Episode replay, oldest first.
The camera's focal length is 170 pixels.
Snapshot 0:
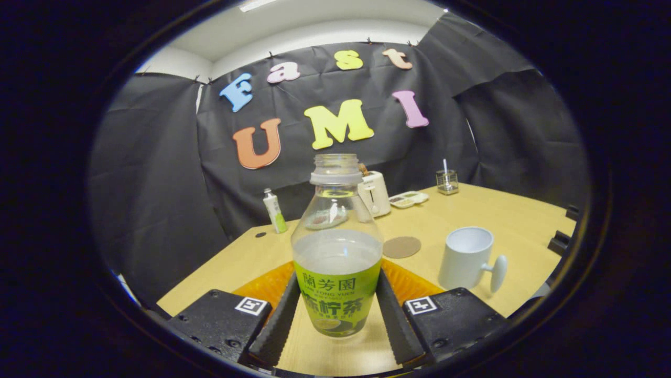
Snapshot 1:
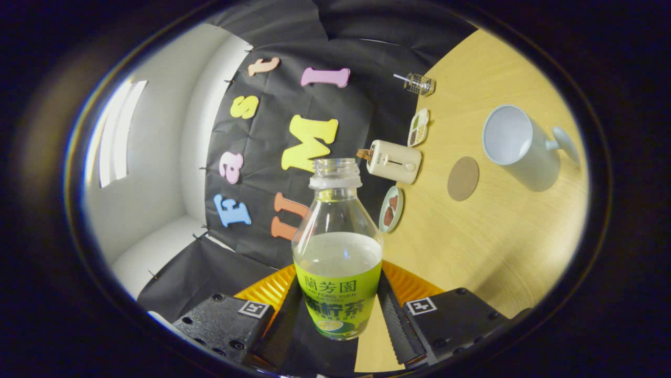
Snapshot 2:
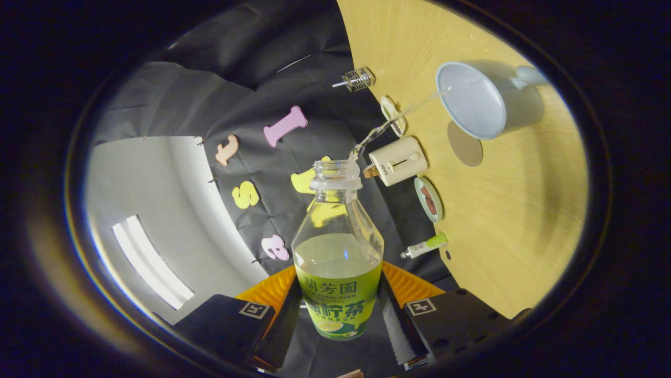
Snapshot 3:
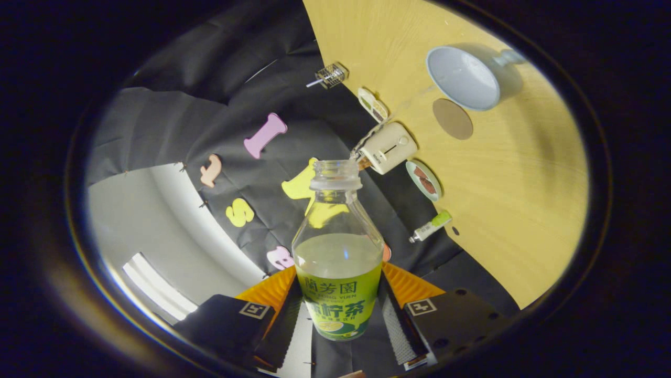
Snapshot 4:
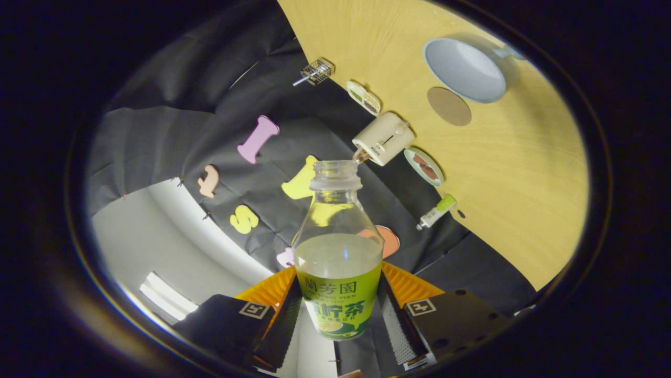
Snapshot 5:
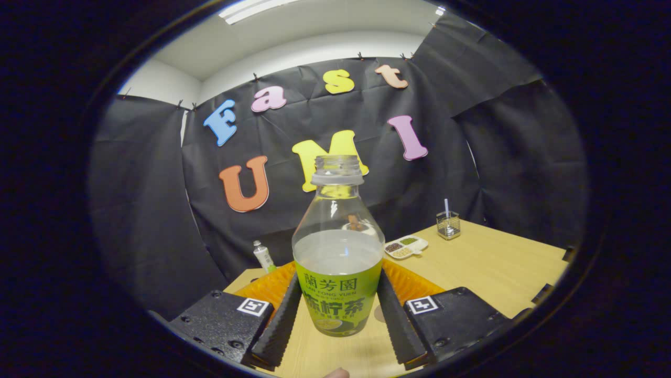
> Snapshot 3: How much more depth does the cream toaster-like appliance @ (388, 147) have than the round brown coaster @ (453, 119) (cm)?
23.8 cm.
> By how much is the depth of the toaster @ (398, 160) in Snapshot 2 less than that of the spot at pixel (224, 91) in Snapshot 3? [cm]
10.8 cm.
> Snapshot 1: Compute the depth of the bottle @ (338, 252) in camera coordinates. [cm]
9.2 cm.
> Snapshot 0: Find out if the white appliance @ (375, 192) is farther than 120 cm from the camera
No.
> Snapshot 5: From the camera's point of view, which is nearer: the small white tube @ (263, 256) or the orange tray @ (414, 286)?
The orange tray.
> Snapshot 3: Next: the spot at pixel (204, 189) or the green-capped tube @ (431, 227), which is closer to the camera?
The green-capped tube @ (431, 227).
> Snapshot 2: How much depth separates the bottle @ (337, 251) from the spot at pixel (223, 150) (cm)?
92.2 cm.
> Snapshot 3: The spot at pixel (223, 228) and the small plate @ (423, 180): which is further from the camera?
The spot at pixel (223, 228).
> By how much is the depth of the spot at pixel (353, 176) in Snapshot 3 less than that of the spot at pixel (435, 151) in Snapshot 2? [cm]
33.7 cm.
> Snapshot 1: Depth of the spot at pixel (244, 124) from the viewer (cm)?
87.5 cm.
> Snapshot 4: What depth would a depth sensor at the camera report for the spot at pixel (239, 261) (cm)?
108.4 cm.
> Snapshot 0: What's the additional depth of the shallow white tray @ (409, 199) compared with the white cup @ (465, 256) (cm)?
49.5 cm.
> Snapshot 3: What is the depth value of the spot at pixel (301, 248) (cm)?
9.6 cm.
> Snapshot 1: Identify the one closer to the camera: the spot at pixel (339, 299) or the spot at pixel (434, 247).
The spot at pixel (339, 299).
